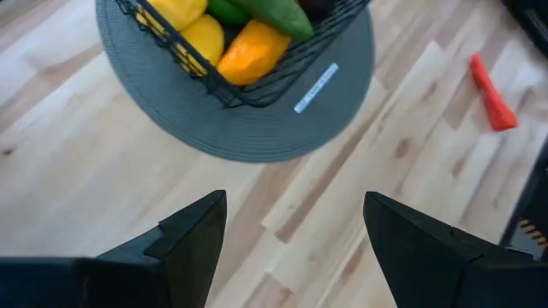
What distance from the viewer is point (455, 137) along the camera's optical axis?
18.32 inches

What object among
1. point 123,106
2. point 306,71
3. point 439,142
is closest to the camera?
point 123,106

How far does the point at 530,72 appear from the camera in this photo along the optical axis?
1.809ft

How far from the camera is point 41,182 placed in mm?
275

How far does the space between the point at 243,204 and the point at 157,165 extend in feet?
0.356

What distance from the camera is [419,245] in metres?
0.074

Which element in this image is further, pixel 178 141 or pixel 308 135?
pixel 308 135

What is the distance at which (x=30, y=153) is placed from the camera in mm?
274

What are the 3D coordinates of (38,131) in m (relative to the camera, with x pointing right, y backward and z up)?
(-0.241, -0.278, 0.025)

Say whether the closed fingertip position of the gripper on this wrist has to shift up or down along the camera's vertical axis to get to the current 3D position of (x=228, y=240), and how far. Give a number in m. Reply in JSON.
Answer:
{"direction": "down", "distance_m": 0.081}

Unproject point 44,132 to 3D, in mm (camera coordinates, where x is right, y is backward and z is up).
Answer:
(-236, -279, 25)

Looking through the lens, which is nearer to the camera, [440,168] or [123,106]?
[123,106]

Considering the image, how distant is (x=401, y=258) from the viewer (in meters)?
0.082

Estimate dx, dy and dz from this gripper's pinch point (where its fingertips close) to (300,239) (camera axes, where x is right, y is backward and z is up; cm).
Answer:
(2.1, -24.9, -8.8)

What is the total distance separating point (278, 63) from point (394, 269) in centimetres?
32.0

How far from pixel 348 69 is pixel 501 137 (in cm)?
33.4

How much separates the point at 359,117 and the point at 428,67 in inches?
6.80

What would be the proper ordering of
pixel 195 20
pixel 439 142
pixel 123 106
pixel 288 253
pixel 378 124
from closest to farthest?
1. pixel 195 20
2. pixel 123 106
3. pixel 288 253
4. pixel 378 124
5. pixel 439 142

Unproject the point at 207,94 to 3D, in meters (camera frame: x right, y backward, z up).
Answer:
(-0.083, -0.335, 0.075)

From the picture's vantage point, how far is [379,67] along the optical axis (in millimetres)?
428

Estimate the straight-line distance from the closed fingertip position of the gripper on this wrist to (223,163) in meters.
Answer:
0.238

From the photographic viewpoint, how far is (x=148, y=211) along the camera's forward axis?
30.4 cm

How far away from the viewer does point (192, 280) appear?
0.073 meters

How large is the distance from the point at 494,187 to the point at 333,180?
0.323m

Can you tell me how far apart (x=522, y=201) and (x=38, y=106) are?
740mm

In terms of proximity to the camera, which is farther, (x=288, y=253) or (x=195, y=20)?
(x=288, y=253)

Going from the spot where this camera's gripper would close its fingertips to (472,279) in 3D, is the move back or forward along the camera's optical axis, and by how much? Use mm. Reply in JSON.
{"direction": "back", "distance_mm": 53}
